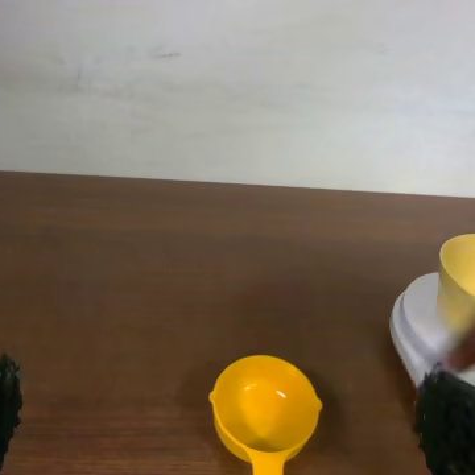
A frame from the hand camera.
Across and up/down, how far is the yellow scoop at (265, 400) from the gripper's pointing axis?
27 mm to the right, 148 mm down.
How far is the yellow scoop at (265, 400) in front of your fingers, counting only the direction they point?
136 mm.
